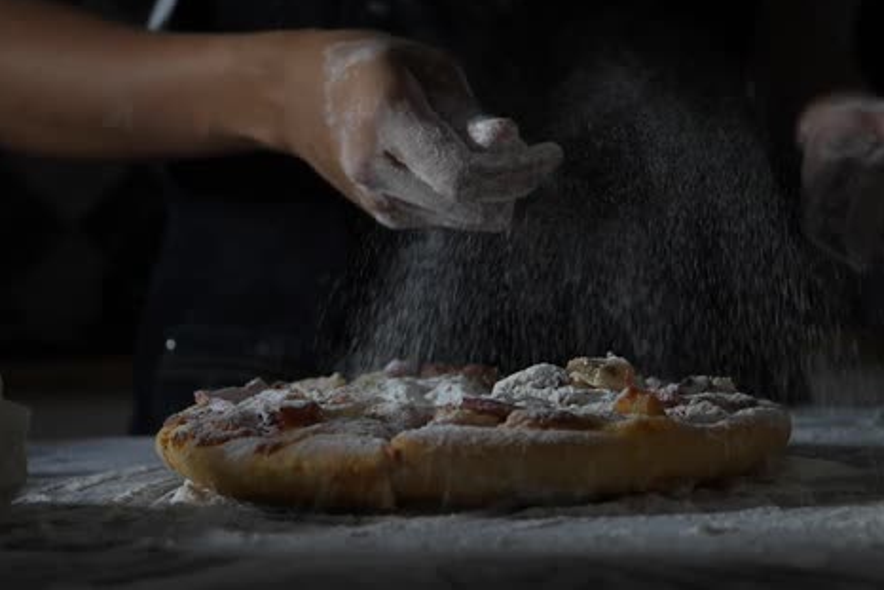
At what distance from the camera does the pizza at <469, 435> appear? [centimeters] 98.9
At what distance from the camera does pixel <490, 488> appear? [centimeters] 98.6
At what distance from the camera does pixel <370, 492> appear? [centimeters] 98.7
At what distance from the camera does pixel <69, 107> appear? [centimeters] 147.0
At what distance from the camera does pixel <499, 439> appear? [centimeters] 98.5
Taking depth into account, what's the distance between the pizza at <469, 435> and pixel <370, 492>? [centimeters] 5.1
